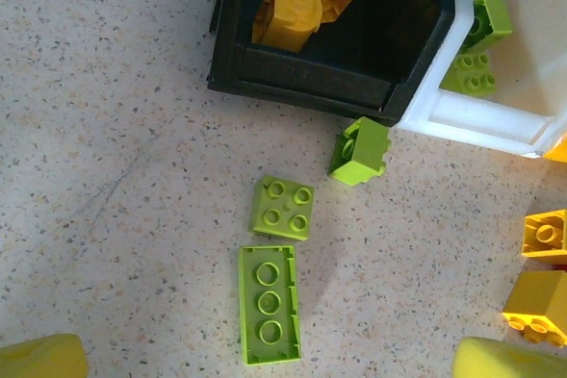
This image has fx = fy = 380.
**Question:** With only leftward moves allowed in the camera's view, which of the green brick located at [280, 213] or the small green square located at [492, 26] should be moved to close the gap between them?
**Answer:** the small green square

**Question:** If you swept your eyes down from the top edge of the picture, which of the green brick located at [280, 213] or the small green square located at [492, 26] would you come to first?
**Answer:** the small green square

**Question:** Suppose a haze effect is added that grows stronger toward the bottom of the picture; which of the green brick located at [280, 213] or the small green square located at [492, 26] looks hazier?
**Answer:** the green brick

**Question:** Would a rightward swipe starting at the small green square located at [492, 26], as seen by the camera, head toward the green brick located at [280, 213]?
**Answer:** no

